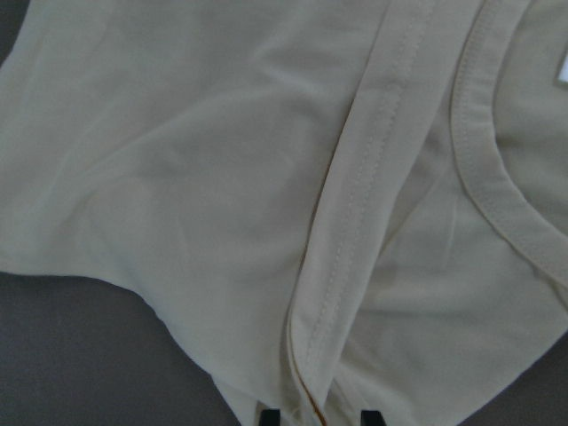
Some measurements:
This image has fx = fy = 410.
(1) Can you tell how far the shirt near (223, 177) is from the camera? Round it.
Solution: 0.21 meters
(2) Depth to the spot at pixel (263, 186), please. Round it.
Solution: 0.21 meters
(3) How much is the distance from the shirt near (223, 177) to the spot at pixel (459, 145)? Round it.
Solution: 0.12 meters
